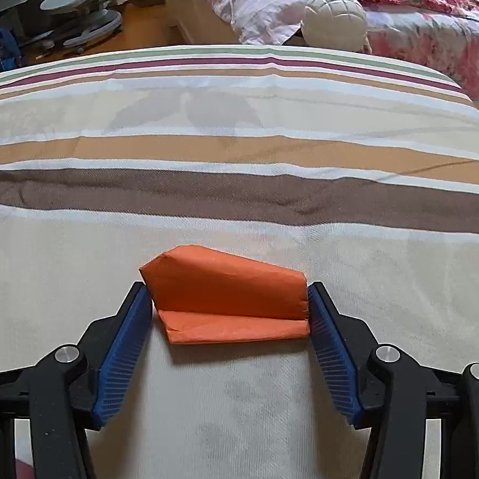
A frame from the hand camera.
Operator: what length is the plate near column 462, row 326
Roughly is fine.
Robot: Not in the image
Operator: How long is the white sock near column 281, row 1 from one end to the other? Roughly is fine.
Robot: No white sock visible
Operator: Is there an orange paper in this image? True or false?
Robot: True
